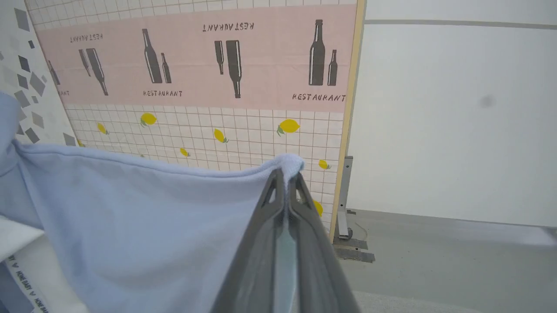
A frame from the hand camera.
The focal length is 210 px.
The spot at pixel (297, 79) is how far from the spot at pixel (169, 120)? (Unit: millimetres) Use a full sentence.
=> From the spot at pixel (169, 120) to the spot at pixel (297, 79) it is 543mm.
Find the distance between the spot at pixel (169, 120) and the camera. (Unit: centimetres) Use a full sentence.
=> The camera sees the spot at pixel (169, 120) at a depth of 86.4cm.
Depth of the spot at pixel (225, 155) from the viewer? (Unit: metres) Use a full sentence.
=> From the lens, the spot at pixel (225, 155) is about 0.881m away.
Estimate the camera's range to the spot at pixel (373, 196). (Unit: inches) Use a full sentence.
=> Seen from the camera, the spot at pixel (373, 196) lies at a depth of 40.2in.
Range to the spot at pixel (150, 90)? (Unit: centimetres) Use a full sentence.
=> Seen from the camera, the spot at pixel (150, 90) lies at a depth of 82.1cm.
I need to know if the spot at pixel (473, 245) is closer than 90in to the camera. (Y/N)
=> Y
